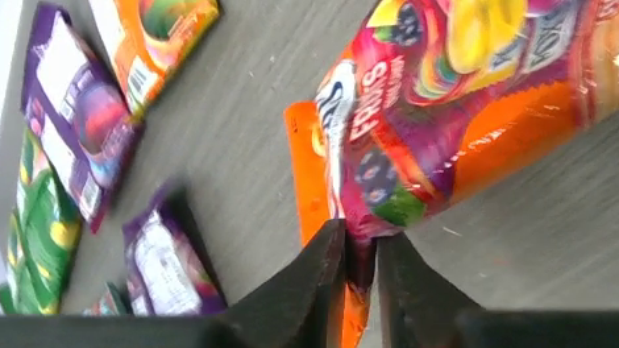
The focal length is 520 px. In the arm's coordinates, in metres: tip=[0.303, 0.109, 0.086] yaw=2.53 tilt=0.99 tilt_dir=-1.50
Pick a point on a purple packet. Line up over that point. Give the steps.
Purple packet: at (75, 110)
Where the gripper would land: (493, 195)
Offset right in the picture ≈ -0.359 m
Offset up in the picture ≈ 0.024 m
Picture right, in the arm's axes = (cos(yaw), sin(yaw)) = (cos(2.53), sin(2.53)) = (-0.819, 0.574)
Picture up, in the arm's axes = (-sin(yaw), cos(yaw)) = (-0.574, -0.819)
Move = offset right × picture right + offset up × picture up = -0.359 × (-0.819, 0.574) + 0.024 × (-0.574, -0.819) = (0.280, -0.226) m
Goal = tip + move = (0.303, 0.109) + (0.280, -0.226) = (0.583, -0.117) m
Distance to move = √(0.280² + (-0.226)²) = 0.360 m
Lined up before moving (within 0.02 m)? 0.360 ≥ 0.02, so no
